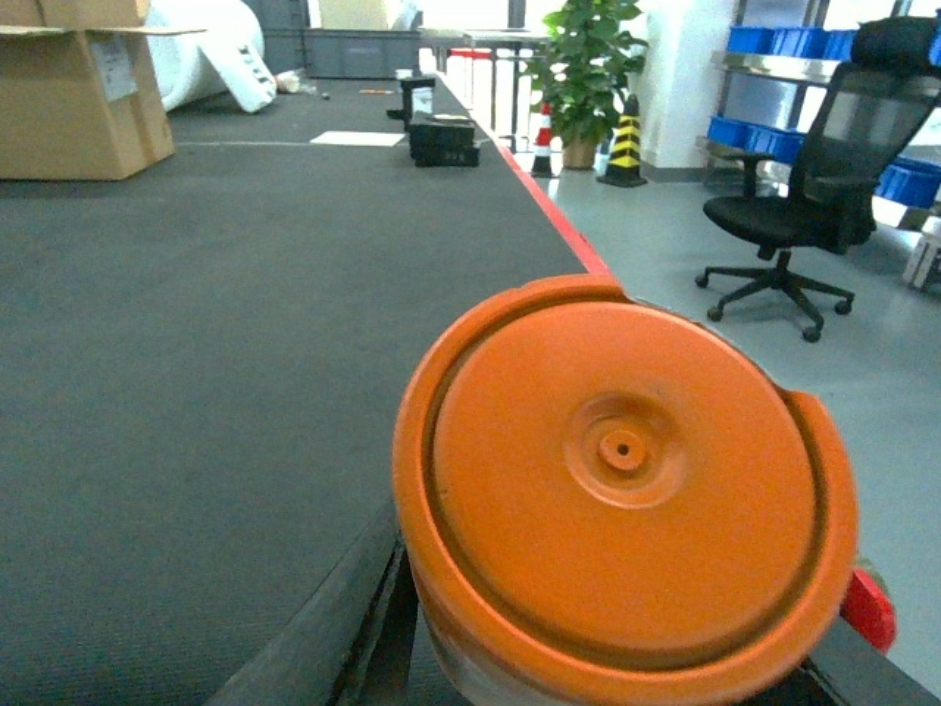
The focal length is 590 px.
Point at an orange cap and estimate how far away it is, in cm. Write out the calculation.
Pixel: (628, 511)
Endpoints: (406, 397), (828, 621)
Size in the image = √((828 − 406)² + (621 − 397)²) = 478 px
Physical size ≈ 5.0 cm
Depth = focal length × physical size / size in the image = 590 × 5.0 / 478 = 6.2 cm
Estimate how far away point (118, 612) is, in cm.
32.9
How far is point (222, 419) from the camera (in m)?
0.479
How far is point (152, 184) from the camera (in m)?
1.083
